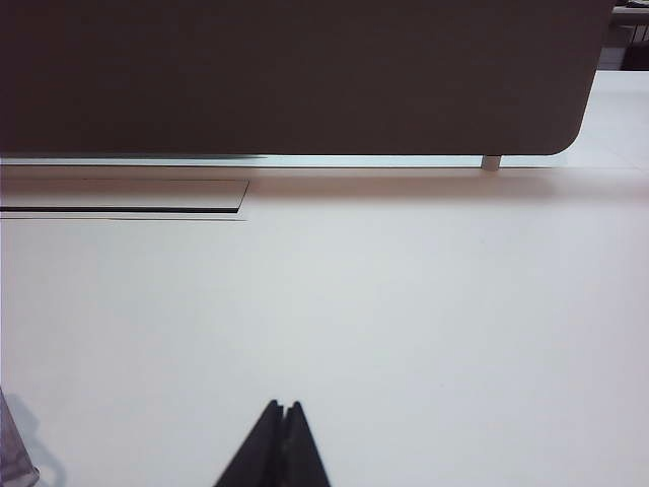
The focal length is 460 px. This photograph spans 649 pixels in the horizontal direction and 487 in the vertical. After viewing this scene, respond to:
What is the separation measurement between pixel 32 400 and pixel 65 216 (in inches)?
10.55

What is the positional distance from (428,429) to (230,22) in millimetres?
467

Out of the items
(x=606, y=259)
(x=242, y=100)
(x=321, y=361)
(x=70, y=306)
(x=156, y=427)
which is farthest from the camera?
(x=242, y=100)

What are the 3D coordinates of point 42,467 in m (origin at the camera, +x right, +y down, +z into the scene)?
(-0.154, 0.121, 0.246)

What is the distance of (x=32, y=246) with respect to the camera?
0.446 m

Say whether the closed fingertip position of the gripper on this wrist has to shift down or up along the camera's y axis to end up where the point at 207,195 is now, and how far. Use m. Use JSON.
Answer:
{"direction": "up", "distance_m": 0.093}

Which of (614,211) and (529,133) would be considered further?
(529,133)

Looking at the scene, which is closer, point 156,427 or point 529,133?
point 156,427

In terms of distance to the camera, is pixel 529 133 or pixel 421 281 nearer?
pixel 421 281

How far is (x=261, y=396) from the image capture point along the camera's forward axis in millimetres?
291

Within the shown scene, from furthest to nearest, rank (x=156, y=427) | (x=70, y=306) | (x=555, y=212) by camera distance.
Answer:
(x=555, y=212), (x=70, y=306), (x=156, y=427)

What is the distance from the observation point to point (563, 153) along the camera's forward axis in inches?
27.38

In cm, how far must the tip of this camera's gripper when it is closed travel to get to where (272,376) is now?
21.8

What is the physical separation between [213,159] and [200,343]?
1.233 feet

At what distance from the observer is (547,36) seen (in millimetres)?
532

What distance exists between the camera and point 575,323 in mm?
358

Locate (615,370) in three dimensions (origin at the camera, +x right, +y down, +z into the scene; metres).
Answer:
(0.193, 0.087, 0.314)

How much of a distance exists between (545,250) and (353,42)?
1.021 feet

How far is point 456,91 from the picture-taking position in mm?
568

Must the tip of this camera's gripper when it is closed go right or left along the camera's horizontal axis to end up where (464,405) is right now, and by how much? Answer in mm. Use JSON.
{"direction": "right", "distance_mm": 92}

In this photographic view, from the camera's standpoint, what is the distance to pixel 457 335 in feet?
1.126

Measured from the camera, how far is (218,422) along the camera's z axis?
0.274m

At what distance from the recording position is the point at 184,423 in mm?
272

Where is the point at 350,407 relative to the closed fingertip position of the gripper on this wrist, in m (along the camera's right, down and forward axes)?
(0.021, 0.065, 0.189)

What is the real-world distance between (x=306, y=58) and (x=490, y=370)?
0.404m

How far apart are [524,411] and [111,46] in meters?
0.557

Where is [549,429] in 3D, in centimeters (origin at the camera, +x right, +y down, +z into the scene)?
(12.9, 11.1, 27.3)
